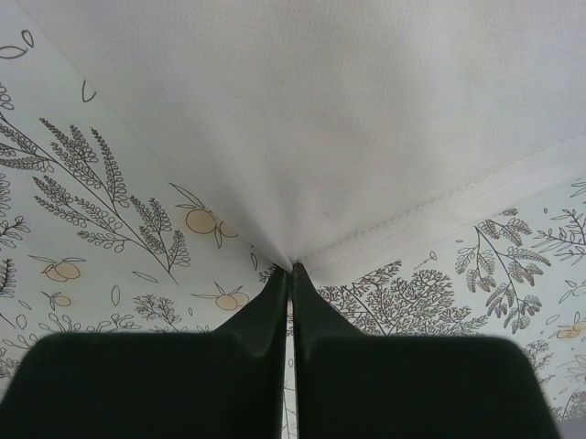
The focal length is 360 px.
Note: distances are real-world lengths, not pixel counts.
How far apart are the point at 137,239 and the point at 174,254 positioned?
0.015 m

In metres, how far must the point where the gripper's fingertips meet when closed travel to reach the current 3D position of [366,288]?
0.039

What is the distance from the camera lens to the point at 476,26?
0.097m

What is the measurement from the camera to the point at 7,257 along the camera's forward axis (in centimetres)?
13.5

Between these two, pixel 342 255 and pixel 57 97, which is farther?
pixel 342 255

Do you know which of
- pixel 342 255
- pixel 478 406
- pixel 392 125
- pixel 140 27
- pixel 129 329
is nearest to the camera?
pixel 478 406

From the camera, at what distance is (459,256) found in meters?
0.156

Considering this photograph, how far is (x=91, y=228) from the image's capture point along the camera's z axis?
0.130 meters

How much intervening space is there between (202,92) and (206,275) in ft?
0.252

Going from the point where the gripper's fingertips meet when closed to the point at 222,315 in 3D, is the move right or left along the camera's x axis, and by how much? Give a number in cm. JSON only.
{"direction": "left", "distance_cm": 3.1}

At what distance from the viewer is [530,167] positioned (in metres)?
0.127

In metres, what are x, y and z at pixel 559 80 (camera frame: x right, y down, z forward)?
(0.080, -0.043, 0.107)

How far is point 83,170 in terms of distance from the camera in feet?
0.377

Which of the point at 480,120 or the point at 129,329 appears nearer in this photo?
the point at 480,120

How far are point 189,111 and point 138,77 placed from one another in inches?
0.62

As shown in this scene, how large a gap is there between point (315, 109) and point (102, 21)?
0.060 metres

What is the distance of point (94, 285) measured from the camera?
0.488 ft

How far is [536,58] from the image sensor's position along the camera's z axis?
0.337 ft

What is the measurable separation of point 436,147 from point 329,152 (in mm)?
36

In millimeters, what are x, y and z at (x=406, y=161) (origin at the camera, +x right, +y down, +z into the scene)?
(39, -21, 122)

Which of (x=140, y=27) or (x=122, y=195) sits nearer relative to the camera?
(x=140, y=27)

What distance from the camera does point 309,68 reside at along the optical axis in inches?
3.97

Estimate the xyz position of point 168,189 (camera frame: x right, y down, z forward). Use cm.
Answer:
(-4.3, -1.2, 12.2)

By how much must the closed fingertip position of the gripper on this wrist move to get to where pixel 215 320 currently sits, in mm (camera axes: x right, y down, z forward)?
(-35, 27, 21)

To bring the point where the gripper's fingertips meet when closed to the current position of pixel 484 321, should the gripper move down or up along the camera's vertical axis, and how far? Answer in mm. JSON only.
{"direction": "down", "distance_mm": 33}

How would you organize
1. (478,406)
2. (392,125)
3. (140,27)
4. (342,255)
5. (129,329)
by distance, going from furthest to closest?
(129,329) > (342,255) > (392,125) > (140,27) > (478,406)

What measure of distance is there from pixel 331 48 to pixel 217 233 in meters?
0.075
